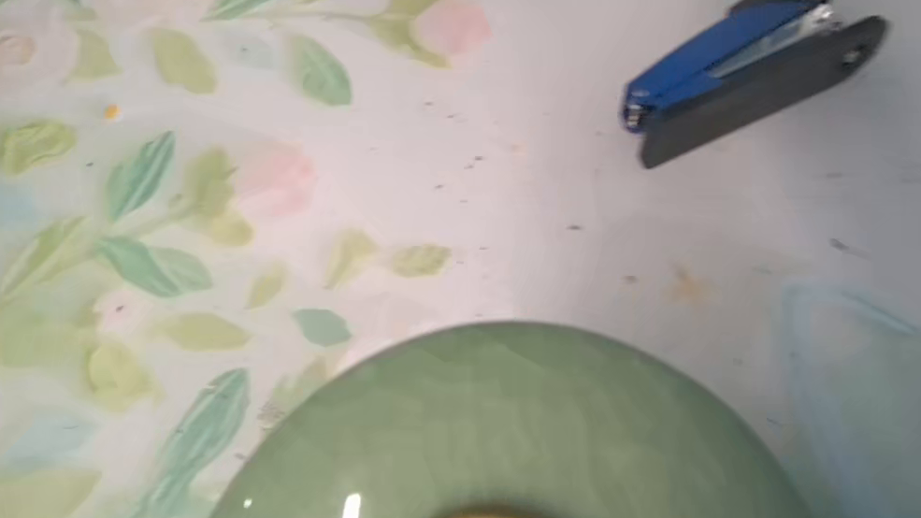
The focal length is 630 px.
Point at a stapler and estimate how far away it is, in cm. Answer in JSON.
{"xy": [778, 50], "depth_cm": 33.8}
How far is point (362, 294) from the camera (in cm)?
30.0
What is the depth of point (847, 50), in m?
0.35
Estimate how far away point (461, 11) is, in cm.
37.9
